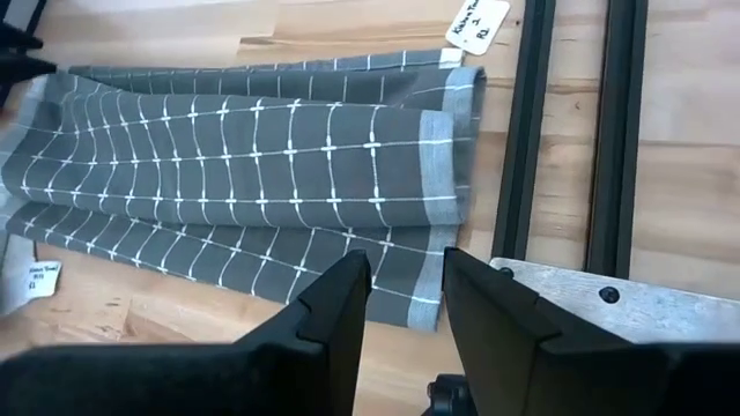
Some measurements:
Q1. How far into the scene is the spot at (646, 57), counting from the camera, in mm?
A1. Its depth is about 246 mm.

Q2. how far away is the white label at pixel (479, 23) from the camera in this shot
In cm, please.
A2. It's roughly 29.8 cm from the lens.

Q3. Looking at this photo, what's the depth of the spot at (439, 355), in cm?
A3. 25.4 cm from the camera.

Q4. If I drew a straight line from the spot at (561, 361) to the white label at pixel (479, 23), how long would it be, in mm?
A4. 305 mm

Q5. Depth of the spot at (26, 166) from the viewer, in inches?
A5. 15.2 in or so.

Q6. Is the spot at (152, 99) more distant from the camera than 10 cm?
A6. Yes.

